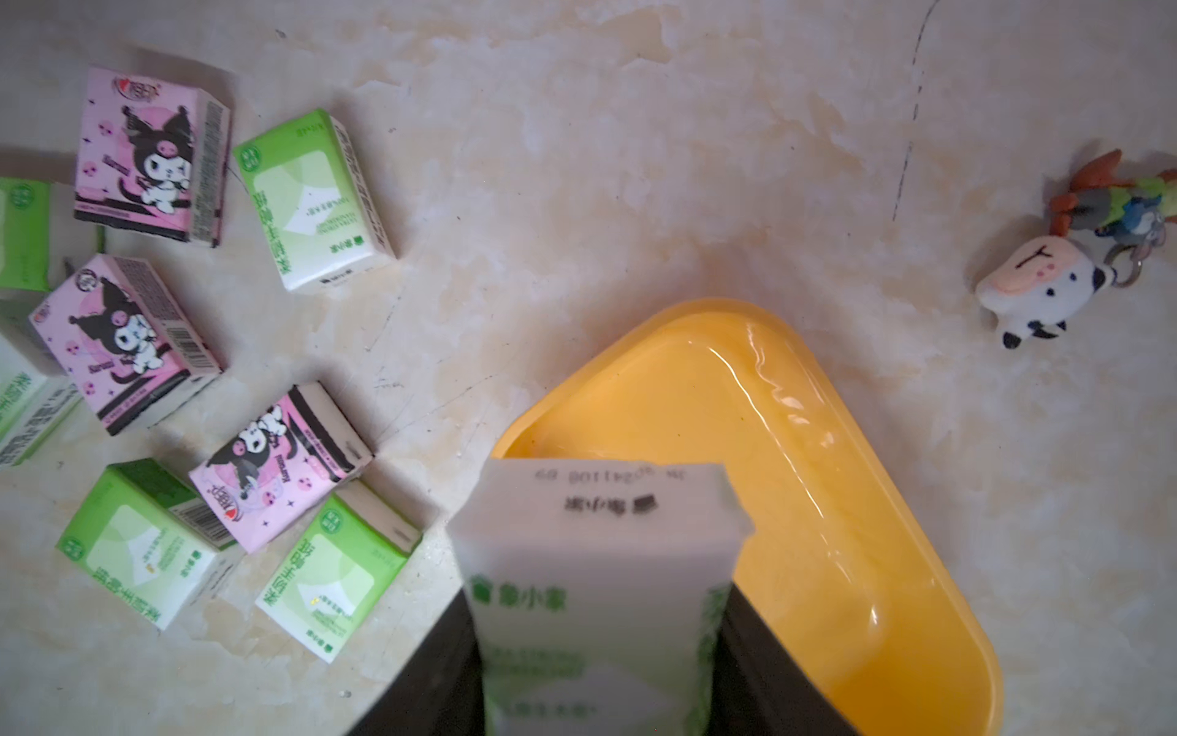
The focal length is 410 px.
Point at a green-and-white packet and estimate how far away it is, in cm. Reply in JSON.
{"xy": [599, 542], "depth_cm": 6.7}
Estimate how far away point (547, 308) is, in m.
0.241
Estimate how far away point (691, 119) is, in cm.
23.6
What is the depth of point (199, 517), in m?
0.233
